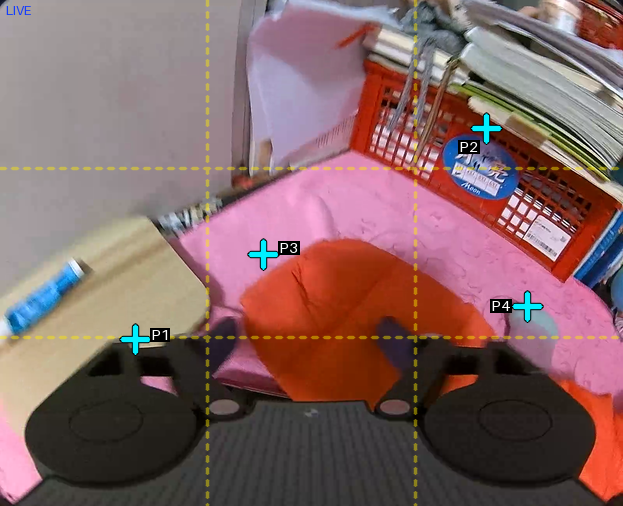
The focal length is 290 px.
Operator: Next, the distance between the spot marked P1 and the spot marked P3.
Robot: 11.4 cm
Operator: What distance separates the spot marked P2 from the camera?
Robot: 27.2 cm
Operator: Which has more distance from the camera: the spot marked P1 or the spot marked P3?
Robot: The spot marked P3
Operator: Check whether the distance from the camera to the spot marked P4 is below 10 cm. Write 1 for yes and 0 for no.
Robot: 0
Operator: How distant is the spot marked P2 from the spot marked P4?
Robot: 20.6 cm
